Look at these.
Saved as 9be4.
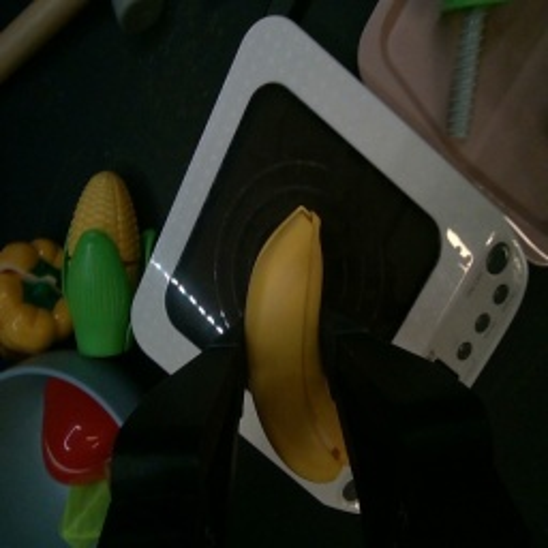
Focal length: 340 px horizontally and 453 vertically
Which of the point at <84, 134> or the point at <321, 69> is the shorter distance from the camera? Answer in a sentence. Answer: The point at <321, 69> sits closer.
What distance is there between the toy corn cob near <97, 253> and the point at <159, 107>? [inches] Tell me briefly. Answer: Approximately 2.7 inches.
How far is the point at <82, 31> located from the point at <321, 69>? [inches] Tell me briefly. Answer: About 5.4 inches apart.
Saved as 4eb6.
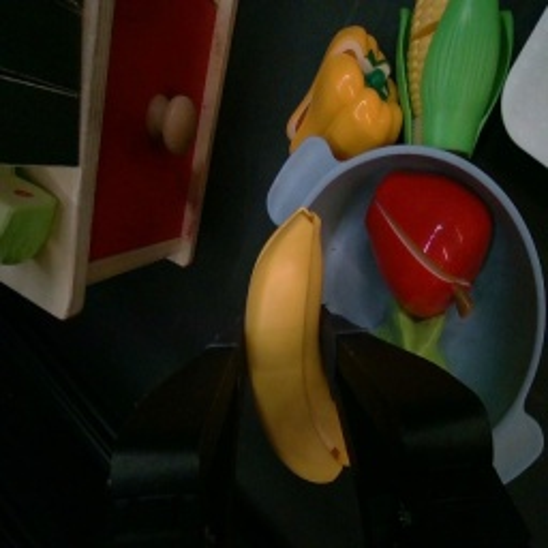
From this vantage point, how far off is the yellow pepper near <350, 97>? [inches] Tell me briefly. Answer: 6.2 inches.
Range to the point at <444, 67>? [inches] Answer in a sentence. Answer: It's roughly 5.7 inches from the lens.
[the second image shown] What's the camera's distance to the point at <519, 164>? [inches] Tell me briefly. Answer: Looks like 6.8 inches.
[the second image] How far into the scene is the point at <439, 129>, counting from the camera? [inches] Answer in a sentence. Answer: It's roughly 5.9 inches from the lens.
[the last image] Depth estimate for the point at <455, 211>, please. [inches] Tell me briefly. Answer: 5.5 inches, roughly.
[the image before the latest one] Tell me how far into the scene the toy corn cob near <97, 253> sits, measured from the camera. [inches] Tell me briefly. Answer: Around 6.8 inches.
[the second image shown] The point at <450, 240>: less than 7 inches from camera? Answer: Yes.
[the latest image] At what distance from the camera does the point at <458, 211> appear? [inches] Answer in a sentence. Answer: I'd say 5.5 inches.
